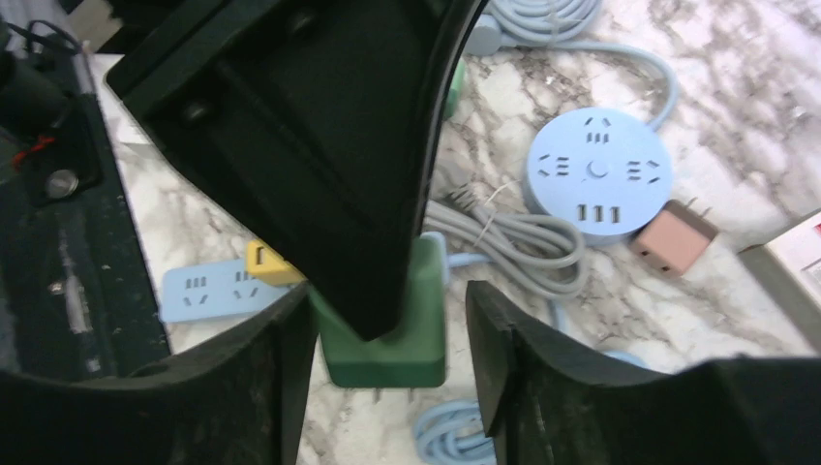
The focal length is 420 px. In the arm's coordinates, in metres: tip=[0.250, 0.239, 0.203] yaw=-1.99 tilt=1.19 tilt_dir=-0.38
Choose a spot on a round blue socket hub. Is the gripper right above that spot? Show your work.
Round blue socket hub: at (599, 169)
Where the gripper would land: (394, 287)
Error right in the picture ≈ 0.137 m
Error up in the picture ≈ 0.118 m
Picture right, in the arm's axes = (cos(yaw), sin(yaw)) = (cos(-1.99), sin(-1.99)) = (-0.407, -0.913)
Picture up, in the arm's axes = (-sin(yaw), cos(yaw)) = (0.913, -0.407)
Move = error right × picture right + error up × picture up = 0.137 × (-0.407, -0.913) + 0.118 × (0.913, -0.407) = (0.052, -0.173) m
New position = tip + move = (0.250, 0.239) + (0.052, -0.173) = (0.302, 0.066) m
Length of the move = √(0.052² + (-0.173)²) = 0.181 m
Lined up (within 0.02 m)? 0.181 ≥ 0.02, so no
